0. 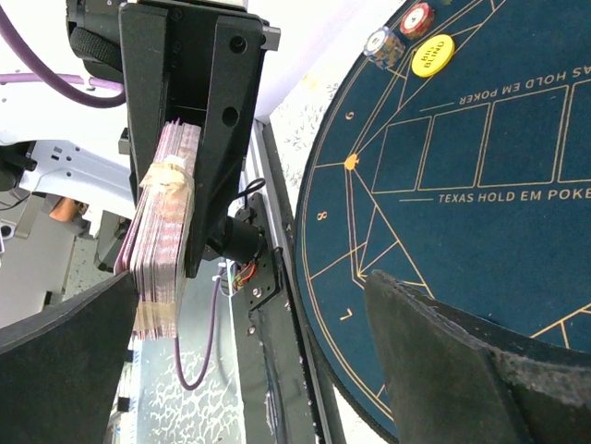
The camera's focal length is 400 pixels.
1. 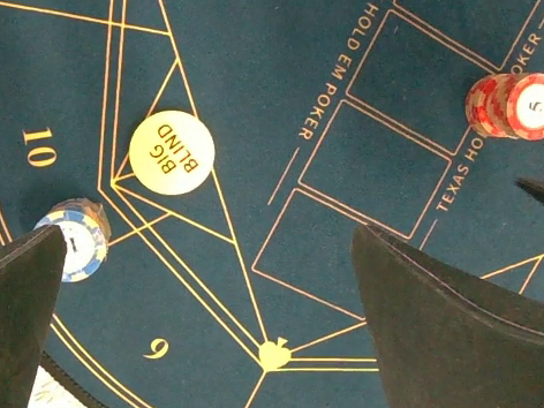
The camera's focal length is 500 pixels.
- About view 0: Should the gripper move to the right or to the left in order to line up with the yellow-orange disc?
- right
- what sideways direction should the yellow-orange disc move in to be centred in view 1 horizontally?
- right
